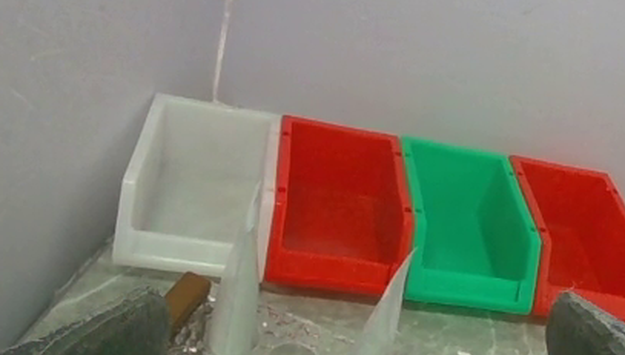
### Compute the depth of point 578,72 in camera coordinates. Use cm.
68.3 centimeters

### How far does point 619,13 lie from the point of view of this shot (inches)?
25.4 inches

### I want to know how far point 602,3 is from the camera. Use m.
0.645 meters

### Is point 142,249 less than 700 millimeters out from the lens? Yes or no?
yes

